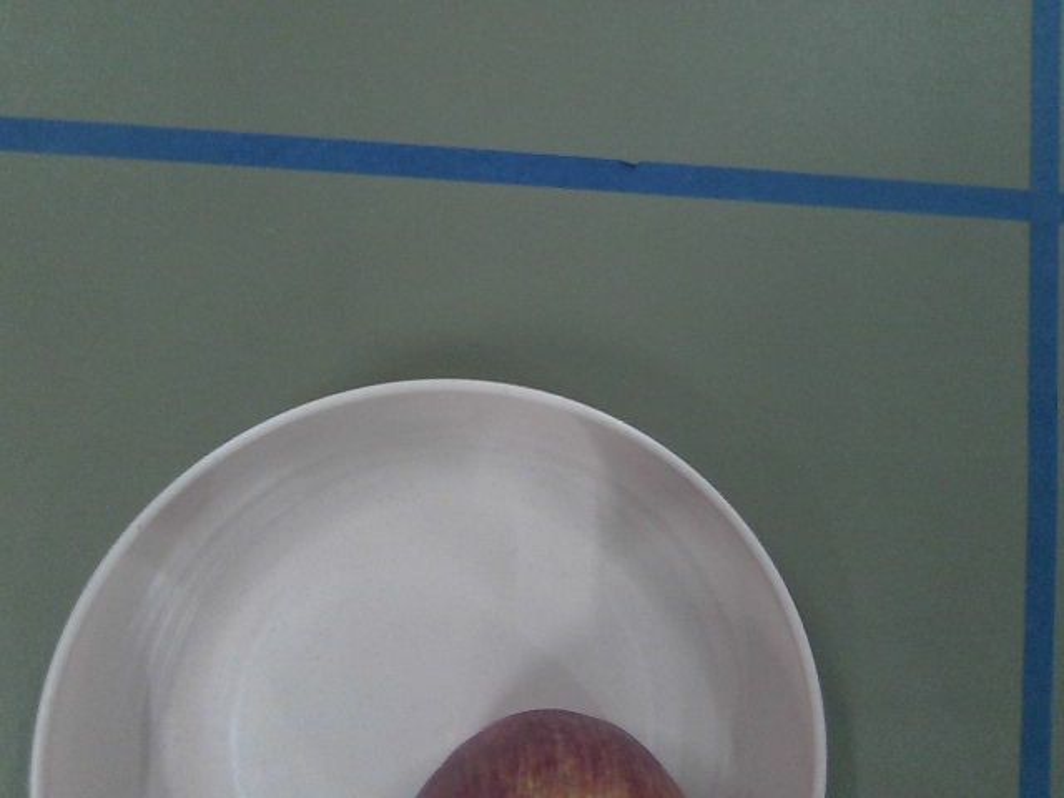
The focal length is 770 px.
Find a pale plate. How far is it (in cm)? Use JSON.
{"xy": [416, 564], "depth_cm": 22.1}
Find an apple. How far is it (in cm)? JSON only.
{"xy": [549, 762], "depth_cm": 19.0}
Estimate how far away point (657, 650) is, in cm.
22.4
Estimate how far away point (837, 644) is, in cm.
23.3
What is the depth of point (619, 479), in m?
0.214
